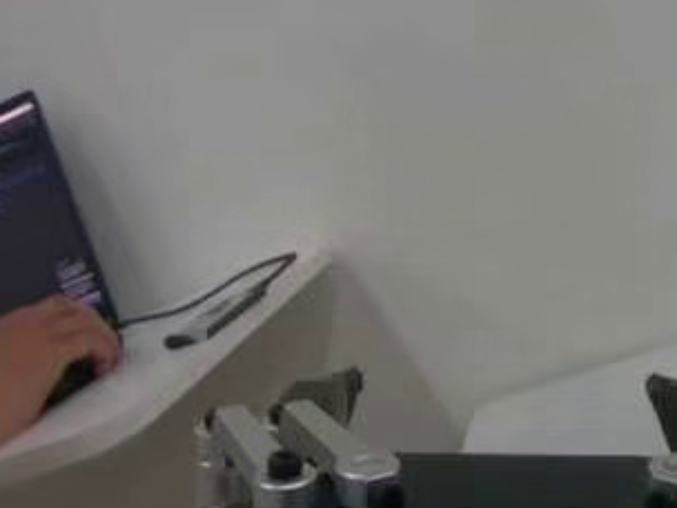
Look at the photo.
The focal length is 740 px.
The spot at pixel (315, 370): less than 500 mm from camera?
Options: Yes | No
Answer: No
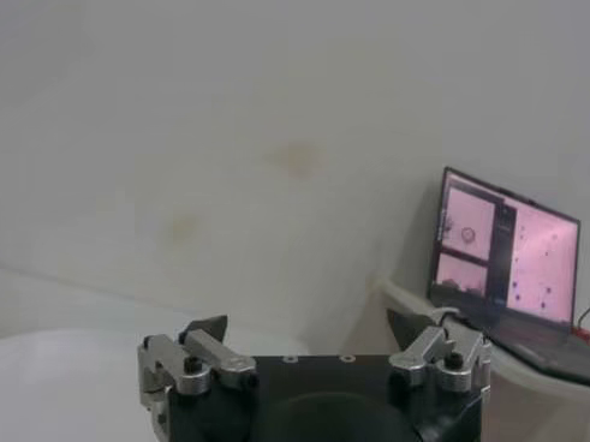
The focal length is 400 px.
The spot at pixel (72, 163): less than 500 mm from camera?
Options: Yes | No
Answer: No
